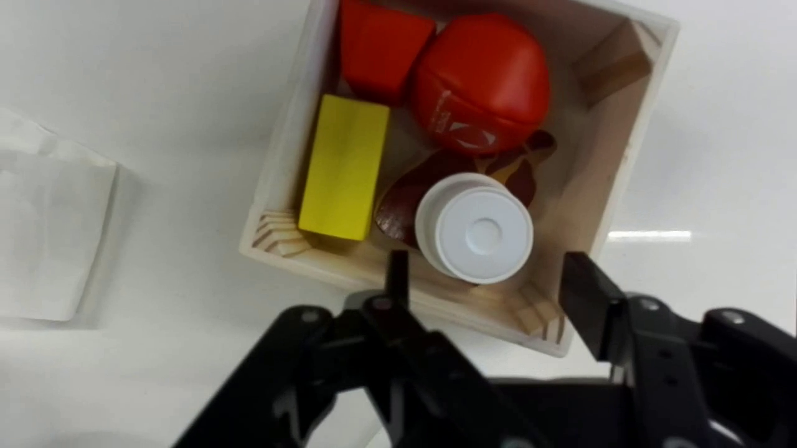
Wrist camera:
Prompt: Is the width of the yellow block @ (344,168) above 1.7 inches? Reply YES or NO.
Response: NO

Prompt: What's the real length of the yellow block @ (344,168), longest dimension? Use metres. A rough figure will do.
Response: around 0.06 metres

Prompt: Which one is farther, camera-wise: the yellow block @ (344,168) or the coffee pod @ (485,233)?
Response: The more distant is the yellow block.

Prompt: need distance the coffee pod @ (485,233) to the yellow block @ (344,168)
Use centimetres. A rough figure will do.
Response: Roughly 7 centimetres in a straight line.

